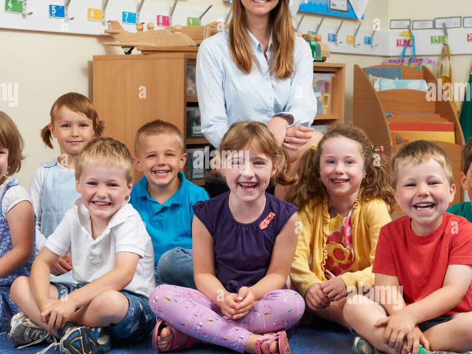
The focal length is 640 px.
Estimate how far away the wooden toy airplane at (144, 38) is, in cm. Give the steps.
Edges: (105, 42), (196, 47)
True size ~ 35.1 cm
Size in pixels = sqrt((196 - 105)**2 + (47 - 42)**2) = 91 px
Distance = focal length * true size / size in pixels = 640 * 35.1 / 91 = 246.9 cm
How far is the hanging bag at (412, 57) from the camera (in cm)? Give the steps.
Edges: (384, 61), (433, 67)
True size ~ 30.9 cm
Size in pixels = sqrt((433 - 384)**2 + (67 - 61)**2) = 49 px
Distance = focal length * true size / size in pixels = 640 * 30.9 / 49 = 403.6 cm
